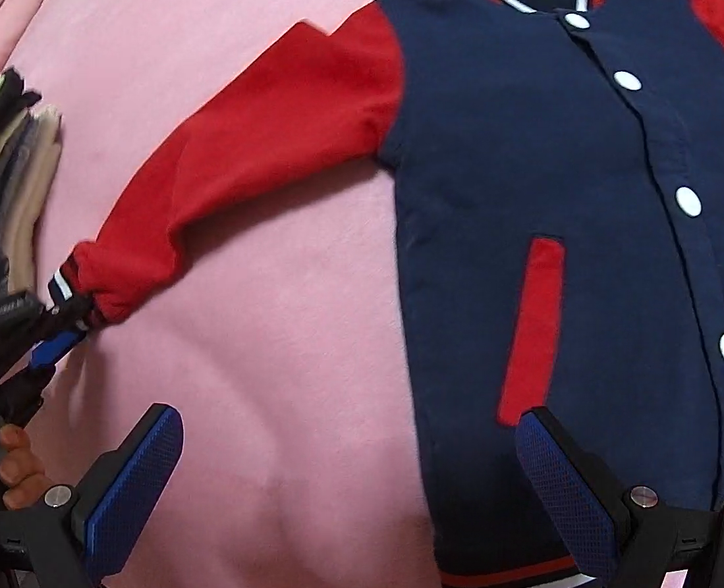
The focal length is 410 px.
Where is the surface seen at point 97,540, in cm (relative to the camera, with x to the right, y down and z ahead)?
(-5.1, 4.8, 5.5)

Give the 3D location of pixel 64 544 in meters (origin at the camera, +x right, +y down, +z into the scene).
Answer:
(-0.055, 0.047, 0.049)

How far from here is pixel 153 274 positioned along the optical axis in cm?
23.5

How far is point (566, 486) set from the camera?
80 millimetres

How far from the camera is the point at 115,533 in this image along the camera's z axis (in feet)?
0.208

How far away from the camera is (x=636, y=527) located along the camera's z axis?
57 millimetres

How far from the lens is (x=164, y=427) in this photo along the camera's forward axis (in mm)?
95

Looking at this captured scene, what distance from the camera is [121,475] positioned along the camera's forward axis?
73mm

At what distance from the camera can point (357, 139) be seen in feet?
0.703

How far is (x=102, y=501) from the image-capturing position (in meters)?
0.064
